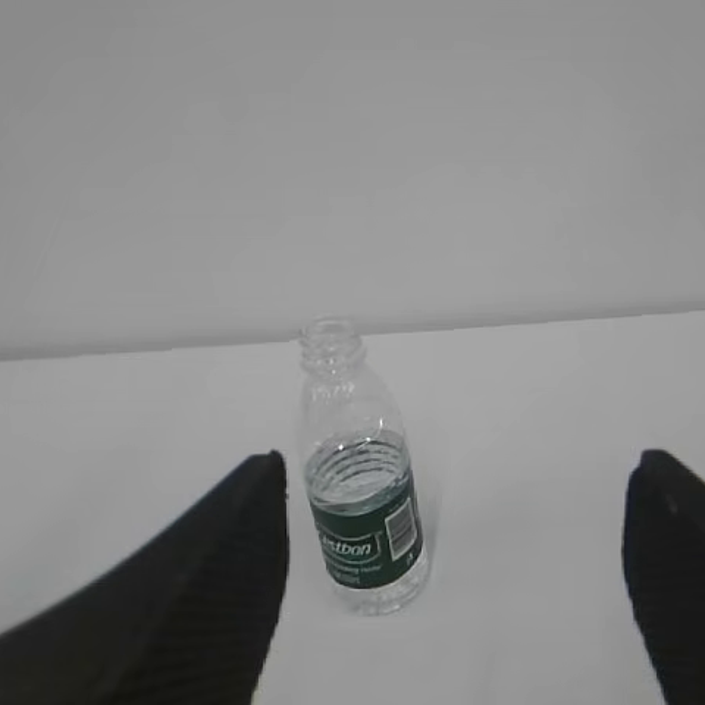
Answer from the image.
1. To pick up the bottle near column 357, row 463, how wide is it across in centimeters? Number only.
5.5
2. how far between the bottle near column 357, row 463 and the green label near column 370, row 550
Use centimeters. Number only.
5.0
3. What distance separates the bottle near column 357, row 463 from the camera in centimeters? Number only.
37.1
